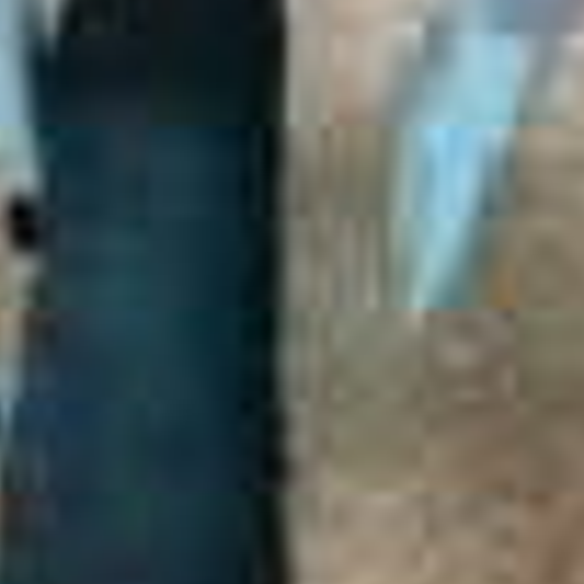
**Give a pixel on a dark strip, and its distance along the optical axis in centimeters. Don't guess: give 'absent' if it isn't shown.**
[154, 395], 13 centimeters

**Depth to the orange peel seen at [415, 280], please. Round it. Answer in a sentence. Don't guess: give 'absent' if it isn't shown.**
absent

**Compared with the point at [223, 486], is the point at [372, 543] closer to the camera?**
no

